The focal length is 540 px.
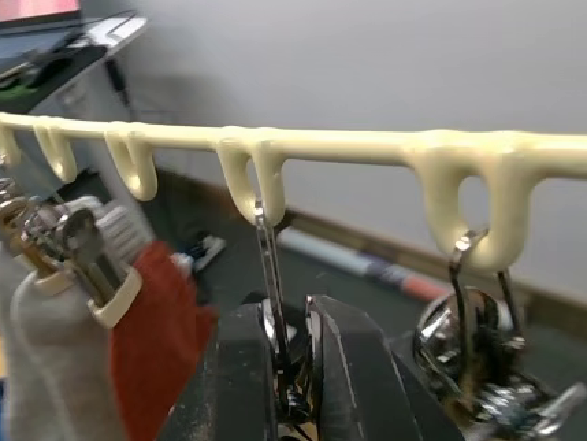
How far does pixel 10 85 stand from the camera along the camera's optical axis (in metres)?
1.06

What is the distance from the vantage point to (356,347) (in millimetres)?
78

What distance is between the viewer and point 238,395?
0.220 ft

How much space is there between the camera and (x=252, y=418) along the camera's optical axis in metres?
0.06

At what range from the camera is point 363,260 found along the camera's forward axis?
1.33 meters

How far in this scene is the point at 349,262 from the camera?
52.47 inches

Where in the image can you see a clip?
(283,388)

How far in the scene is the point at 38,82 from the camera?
102.6 centimetres

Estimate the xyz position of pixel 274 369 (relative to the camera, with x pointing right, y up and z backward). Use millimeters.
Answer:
(-3, -24, -86)

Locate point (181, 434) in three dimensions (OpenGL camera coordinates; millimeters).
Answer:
(-14, -27, -63)

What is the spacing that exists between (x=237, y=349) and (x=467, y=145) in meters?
0.05

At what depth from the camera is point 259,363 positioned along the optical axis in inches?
2.89
